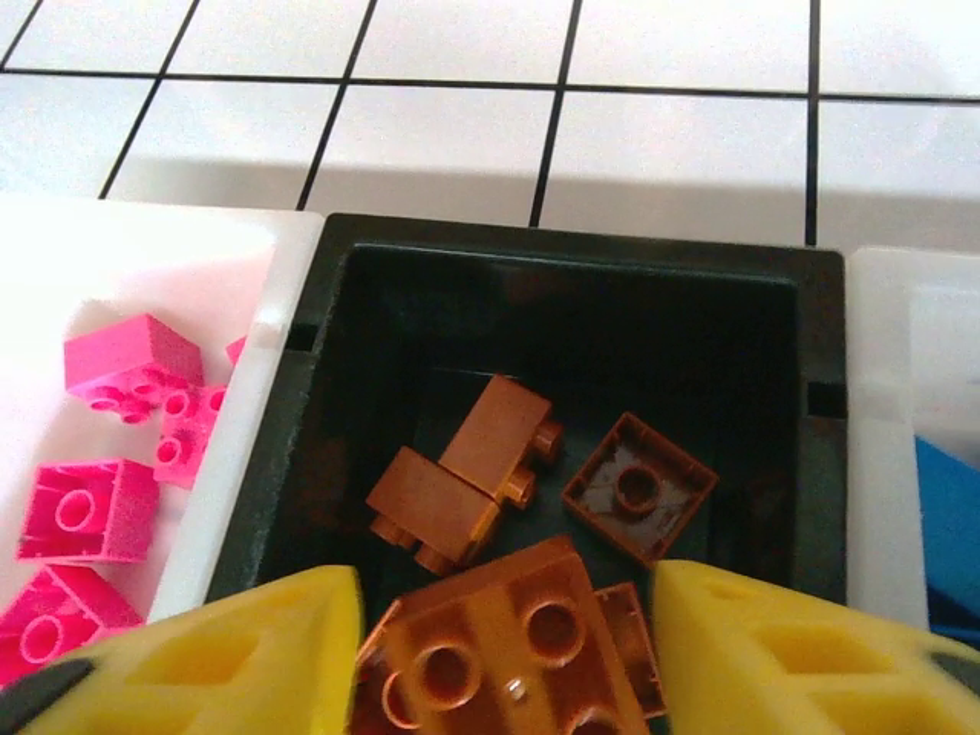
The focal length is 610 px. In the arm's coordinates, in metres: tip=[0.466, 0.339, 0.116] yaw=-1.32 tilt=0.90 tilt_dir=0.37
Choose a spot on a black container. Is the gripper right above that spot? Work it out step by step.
Black container: at (712, 340)
Spot straight below the gripper: (520, 605)
Gap right in the image ~ 0.048 m
Gap up in the image ~ 0.063 m
Image right, in the arm's axes = (cos(yaw), sin(yaw)) = (cos(-1.32), sin(-1.32)) = (0.248, -0.969)
Image up, in the arm's axes = (-sin(yaw), cos(yaw)) = (0.969, 0.248)
Move = gap right * image right + gap up * image up = 0.048 * (0.248, -0.969) + 0.063 * (0.969, 0.248) = (0.073, -0.031) m
Goal = tip + move = (0.466, 0.339) + (0.073, -0.031) = (0.539, 0.308) m
Distance to move = sqrt(0.073**2 + (-0.031)**2) = 0.079 m
Lined up (within 0.02 m)? 0.079 >= 0.02, so no
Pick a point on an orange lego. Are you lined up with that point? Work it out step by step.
Orange lego: at (506, 432)
Spot straight below the gripper: (520, 605)
Gap right in the image ~ -0.007 m
Gap up in the image ~ 0.048 m
Image right, in the arm's axes = (cos(yaw), sin(yaw)) = (cos(-1.32), sin(-1.32)) = (0.248, -0.969)
Image up, in the arm's axes = (-sin(yaw), cos(yaw)) = (0.969, 0.248)
Move = gap right * image right + gap up * image up = -0.007 * (0.248, -0.969) + 0.048 * (0.969, 0.248) = (0.045, 0.019) m
Goal = tip + move = (0.466, 0.339) + (0.045, 0.019) = (0.511, 0.358) m
Distance to move = sqrt(0.045**2 + 0.019**2) = 0.049 m
Lined up (within 0.02 m)? 0.049 >= 0.02, so no
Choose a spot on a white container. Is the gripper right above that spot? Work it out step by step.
White container: at (219, 274)
Spot straight below the gripper: (520, 605)
Gap right in the image ~ -0.085 m
Gap up in the image ~ 0.091 m
Image right, in the arm's axes = (cos(yaw), sin(yaw)) = (cos(-1.32), sin(-1.32)) = (0.248, -0.969)
Image up, in the arm's axes = (-sin(yaw), cos(yaw)) = (0.969, 0.248)
Move = gap right * image right + gap up * image up = -0.085 * (0.248, -0.969) + 0.091 * (0.969, 0.248) = (0.067, 0.105) m
Goal = tip + move = (0.466, 0.339) + (0.067, 0.105) = (0.533, 0.444) m
Distance to move = sqrt(0.067**2 + 0.105**2) = 0.125 m
Lined up (within 0.02 m)? 0.125 >= 0.02, so no
